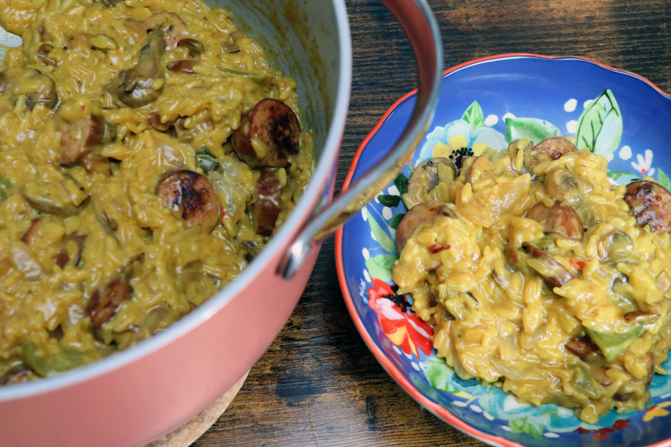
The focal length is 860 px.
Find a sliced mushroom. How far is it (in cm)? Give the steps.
Location: (142, 76)
Endpoints: (127, 105), (162, 31)
Size in the image = √((162 - 127)² + (105 - 31)²) = 82 px
True size ≈ 3.3 cm
Depth = focal length × true size / size in the image = 860 × 3.3 / 82 = 34.6 cm
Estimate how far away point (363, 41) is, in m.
0.464
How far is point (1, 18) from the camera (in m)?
0.372
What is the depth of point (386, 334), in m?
0.360
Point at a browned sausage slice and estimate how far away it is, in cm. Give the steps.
Location: (268, 135)
Endpoints: (246, 162), (288, 107)
Size in the image = √((288 - 246)² + (162 - 107)²) = 69 px
True size ≈ 2.8 cm
Depth = focal length × true size / size in the image = 860 × 2.8 / 69 = 34.9 cm
